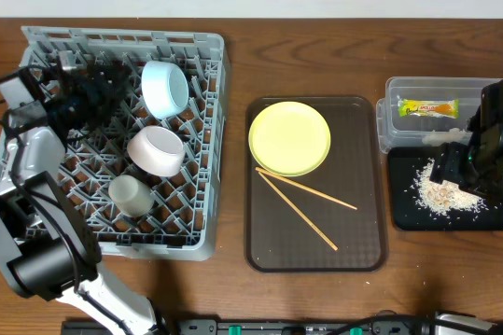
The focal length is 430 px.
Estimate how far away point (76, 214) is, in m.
0.523
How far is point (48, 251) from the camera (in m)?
0.486
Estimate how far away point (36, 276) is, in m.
0.484
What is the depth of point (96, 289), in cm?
54.8
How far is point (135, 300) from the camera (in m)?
0.671
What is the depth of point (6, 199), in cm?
49.2
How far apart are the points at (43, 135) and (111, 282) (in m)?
0.234
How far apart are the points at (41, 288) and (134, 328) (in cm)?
19.8
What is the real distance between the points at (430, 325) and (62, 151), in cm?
64.6
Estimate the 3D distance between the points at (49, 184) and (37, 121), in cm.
22.3
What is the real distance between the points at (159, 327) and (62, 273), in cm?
24.7
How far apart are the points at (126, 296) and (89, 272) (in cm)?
14.4
